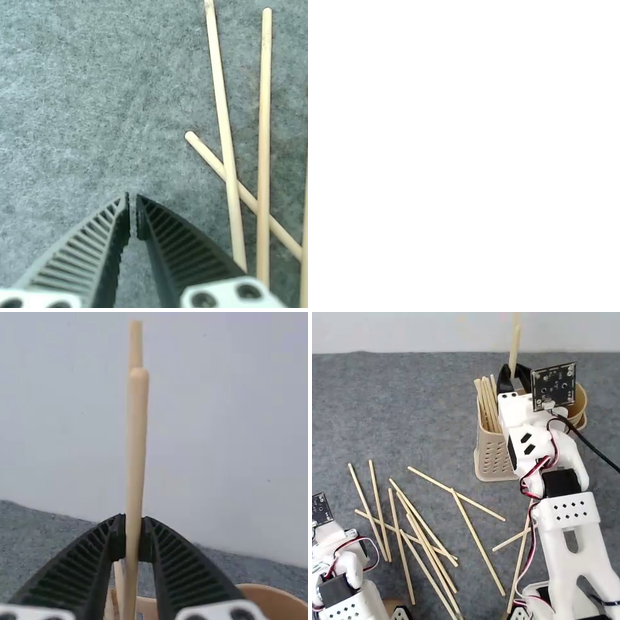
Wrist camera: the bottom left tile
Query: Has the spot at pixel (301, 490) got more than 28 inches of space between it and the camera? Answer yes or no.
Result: no
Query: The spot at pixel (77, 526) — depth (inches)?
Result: 17.9 inches
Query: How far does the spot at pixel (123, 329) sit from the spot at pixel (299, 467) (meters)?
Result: 0.278 meters
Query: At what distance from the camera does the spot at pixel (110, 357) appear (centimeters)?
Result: 36.2 centimeters
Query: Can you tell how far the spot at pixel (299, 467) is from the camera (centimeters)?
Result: 37.4 centimeters
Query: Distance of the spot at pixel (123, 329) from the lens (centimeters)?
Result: 34.6 centimeters
